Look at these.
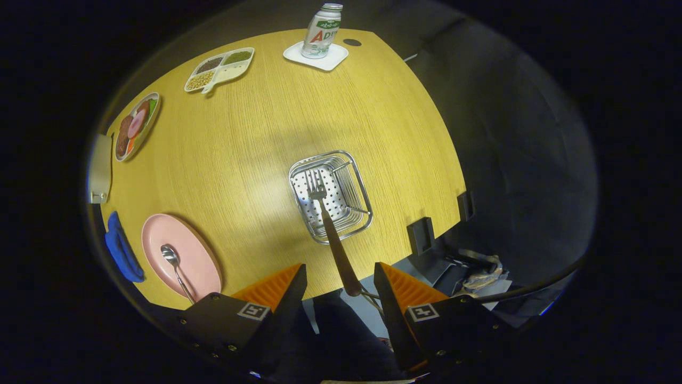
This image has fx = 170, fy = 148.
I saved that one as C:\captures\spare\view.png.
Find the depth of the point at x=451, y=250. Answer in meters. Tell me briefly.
Somewhere near 1.240 m.

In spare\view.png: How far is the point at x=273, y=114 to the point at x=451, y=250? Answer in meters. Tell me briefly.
Looks like 1.580 m.

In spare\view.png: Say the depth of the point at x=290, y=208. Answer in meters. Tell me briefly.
Approximately 0.270 m.

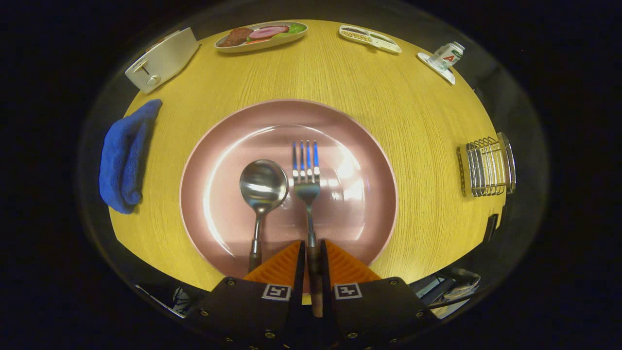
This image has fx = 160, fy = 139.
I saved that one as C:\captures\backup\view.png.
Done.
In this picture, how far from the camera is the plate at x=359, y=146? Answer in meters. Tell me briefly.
Roughly 0.152 m.

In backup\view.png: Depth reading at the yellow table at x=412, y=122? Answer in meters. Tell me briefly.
Depth: 0.187 m.

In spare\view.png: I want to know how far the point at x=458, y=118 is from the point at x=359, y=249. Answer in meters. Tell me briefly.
0.555 m

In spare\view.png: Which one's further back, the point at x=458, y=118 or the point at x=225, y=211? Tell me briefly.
It would be the point at x=458, y=118.

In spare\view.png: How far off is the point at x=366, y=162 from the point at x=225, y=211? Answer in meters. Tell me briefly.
About 0.265 m apart.

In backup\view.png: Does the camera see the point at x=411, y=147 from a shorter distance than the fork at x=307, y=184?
no

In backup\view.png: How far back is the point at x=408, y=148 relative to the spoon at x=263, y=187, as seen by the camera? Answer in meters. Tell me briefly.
The point at x=408, y=148 sits 0.042 m further back.

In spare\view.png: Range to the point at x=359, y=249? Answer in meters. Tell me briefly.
Somewhere near 0.309 m.

